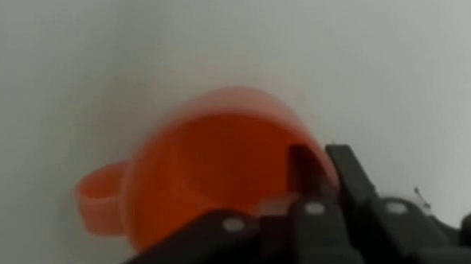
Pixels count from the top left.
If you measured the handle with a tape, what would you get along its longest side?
20 mm

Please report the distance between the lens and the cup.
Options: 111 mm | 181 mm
181 mm

